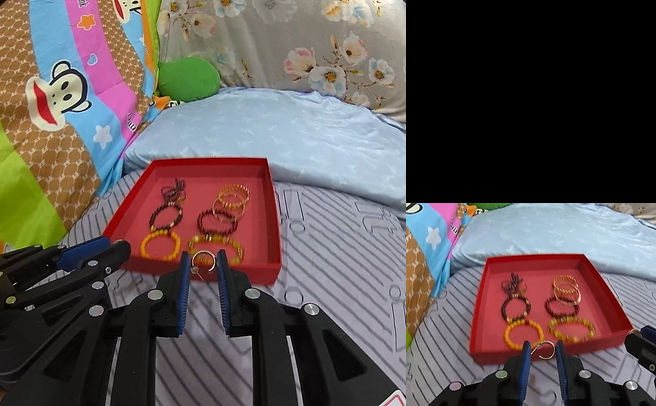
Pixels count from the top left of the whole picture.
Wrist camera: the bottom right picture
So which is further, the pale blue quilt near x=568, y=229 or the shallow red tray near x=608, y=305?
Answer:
pale blue quilt
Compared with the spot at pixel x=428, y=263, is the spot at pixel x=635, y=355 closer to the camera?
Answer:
yes
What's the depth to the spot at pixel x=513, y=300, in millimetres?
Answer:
313
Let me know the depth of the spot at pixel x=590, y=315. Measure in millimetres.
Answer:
282
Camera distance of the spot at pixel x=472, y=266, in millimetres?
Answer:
409
